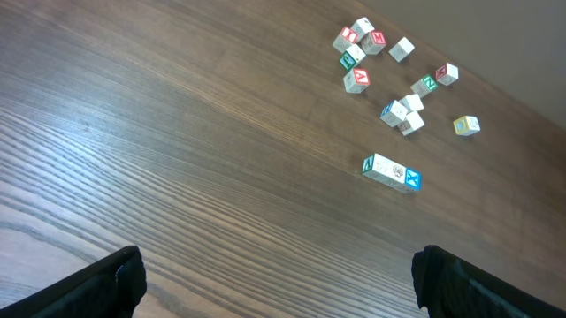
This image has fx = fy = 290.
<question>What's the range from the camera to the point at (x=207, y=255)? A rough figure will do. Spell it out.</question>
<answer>three hundred forty-four millimetres</answer>
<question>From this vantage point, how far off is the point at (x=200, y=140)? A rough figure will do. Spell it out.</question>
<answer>three hundred eighty-six millimetres</answer>
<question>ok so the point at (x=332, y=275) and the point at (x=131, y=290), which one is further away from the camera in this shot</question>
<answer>the point at (x=332, y=275)</answer>
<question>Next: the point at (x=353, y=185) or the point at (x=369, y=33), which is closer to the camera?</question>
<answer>the point at (x=353, y=185)</answer>
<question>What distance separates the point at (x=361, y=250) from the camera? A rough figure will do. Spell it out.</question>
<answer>four hundred sixteen millimetres</answer>
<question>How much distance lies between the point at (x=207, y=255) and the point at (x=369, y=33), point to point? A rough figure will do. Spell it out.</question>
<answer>four hundred seventy-eight millimetres</answer>
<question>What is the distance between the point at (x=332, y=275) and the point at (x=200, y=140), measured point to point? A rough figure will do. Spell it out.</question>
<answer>two hundred fifty-six millimetres</answer>
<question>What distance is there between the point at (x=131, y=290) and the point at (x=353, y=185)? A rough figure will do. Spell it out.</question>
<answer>three hundred ninety millimetres</answer>
